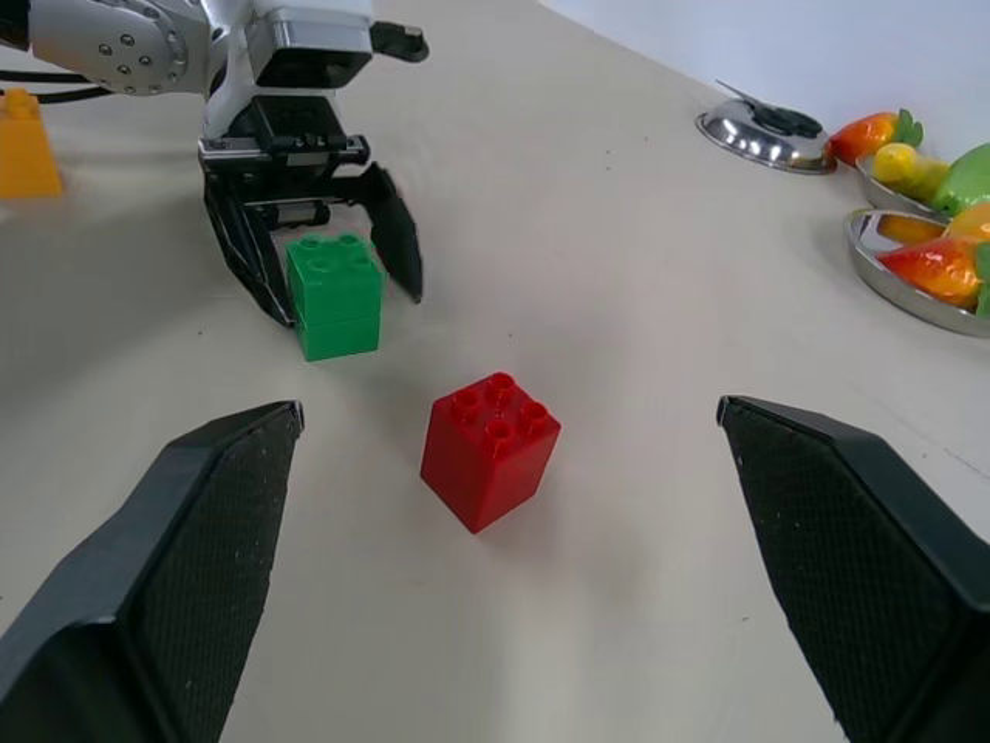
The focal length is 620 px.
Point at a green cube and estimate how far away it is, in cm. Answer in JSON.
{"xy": [334, 277], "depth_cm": 23.3}
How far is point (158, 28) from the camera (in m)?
0.275
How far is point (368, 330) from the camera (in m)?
0.254
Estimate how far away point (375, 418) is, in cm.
23.5
